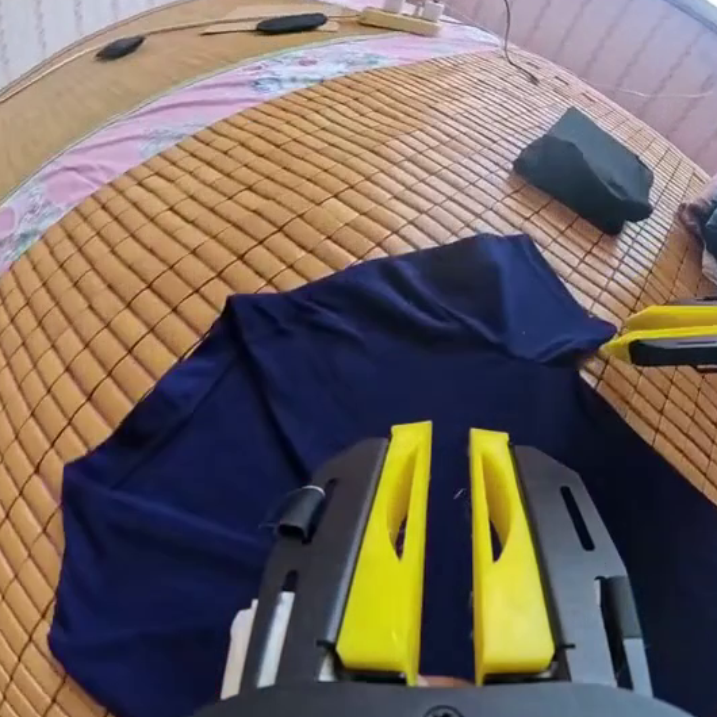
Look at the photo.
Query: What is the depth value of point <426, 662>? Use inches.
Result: 9.0 inches
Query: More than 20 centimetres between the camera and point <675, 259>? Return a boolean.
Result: true
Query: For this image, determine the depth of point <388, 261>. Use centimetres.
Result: 40.3 centimetres
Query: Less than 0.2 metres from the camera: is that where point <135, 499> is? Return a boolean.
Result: false
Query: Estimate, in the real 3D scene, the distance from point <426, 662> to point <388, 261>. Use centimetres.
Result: 37.7 centimetres
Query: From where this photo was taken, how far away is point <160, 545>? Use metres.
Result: 0.262 metres
